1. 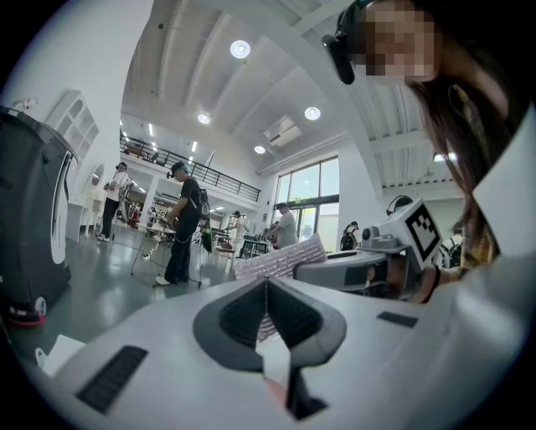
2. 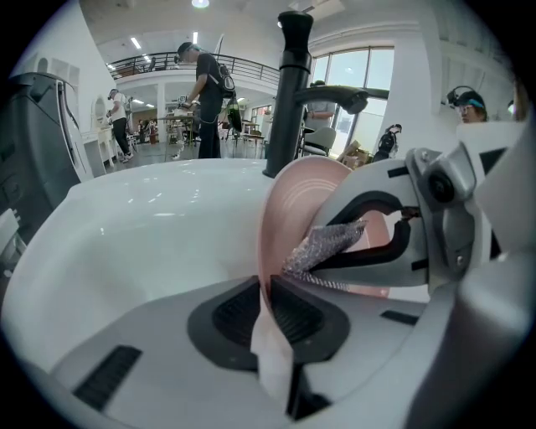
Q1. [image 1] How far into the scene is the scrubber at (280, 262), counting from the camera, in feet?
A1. 0.4

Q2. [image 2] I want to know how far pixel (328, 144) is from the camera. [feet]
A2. 5.0

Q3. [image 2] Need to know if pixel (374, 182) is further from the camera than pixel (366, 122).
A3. No

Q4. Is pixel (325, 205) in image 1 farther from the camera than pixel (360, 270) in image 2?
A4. Yes

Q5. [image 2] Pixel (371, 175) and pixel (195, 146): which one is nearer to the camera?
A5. pixel (371, 175)

